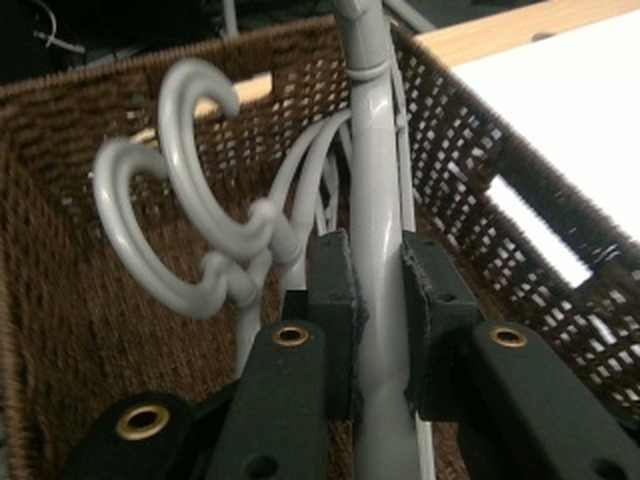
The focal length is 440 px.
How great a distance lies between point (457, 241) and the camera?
12.64 inches

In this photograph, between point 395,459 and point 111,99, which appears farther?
point 111,99

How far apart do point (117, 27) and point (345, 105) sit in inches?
51.97

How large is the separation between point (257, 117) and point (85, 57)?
4.255 feet

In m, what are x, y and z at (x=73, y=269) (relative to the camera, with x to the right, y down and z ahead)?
(-0.163, 0.019, 0.291)

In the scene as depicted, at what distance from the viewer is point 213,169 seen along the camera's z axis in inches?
13.64

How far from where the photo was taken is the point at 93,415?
0.705 ft

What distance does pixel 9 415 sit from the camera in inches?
5.66

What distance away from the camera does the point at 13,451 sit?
0.449 feet

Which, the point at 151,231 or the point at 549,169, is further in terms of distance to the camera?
the point at 151,231

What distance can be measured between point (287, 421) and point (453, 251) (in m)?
0.29

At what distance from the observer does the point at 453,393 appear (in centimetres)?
7.8

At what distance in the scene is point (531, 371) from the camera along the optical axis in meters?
0.06

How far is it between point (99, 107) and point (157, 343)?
0.15m

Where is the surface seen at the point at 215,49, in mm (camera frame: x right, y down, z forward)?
(-66, -121, 276)

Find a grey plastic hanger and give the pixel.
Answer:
[371,181]

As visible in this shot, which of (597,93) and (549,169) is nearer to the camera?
(549,169)

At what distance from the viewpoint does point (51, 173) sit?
0.28m
